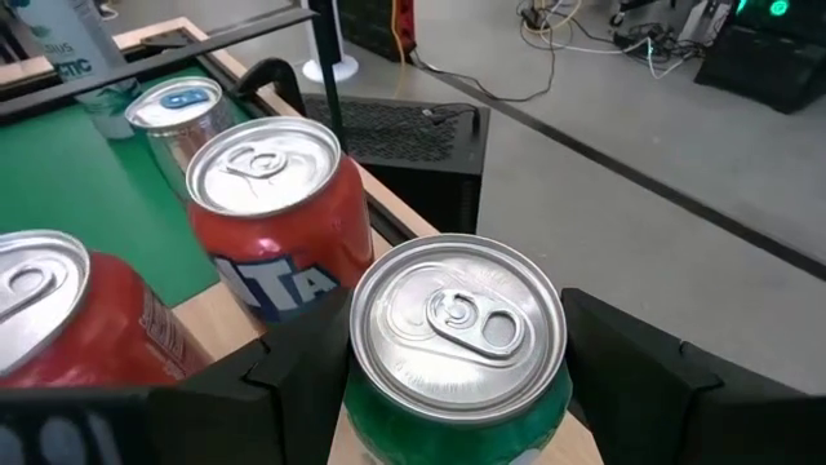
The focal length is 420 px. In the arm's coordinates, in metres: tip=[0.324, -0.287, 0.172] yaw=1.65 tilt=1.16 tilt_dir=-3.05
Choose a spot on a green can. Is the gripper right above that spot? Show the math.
Green can: at (454, 339)
Where the gripper would land: (458, 306)
Gap right in the picture ≈ -0.002 m
Gap up in the picture ≈ -0.016 m
Picture right, in the arm's axes = (cos(yaw), sin(yaw)) = (cos(1.65), sin(1.65)) = (-0.079, 0.997)
Picture up, in the arm's axes = (-sin(yaw), cos(yaw)) = (-0.997, -0.079)
Move = gap right × picture right + gap up × picture up = -0.002 × (-0.079, 0.997) + (-0.016) × (-0.997, -0.079) = (0.016, -0.001) m
New position = tip + move = (0.324, -0.287) + (0.016, -0.001) = (0.340, -0.288) m
Distance to move = √(0.016² + (-0.001)²) = 0.016 m
Lined up (within 0.02 m)? 0.016 < 0.02, so yes
